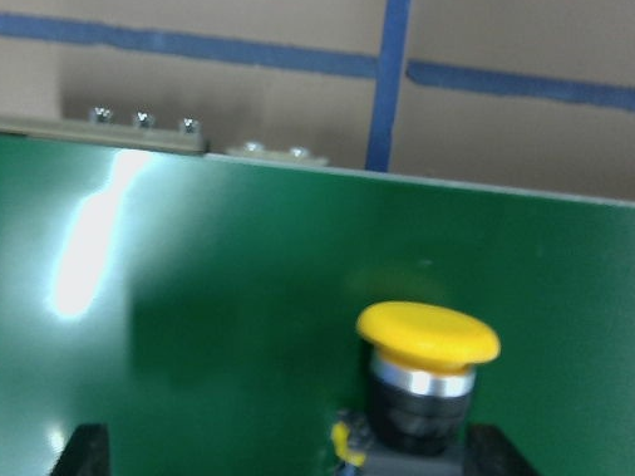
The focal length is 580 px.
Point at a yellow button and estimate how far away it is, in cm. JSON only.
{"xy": [414, 334], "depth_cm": 17.9}
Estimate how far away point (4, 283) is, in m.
0.187
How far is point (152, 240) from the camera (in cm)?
18.7
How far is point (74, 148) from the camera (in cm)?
18.2
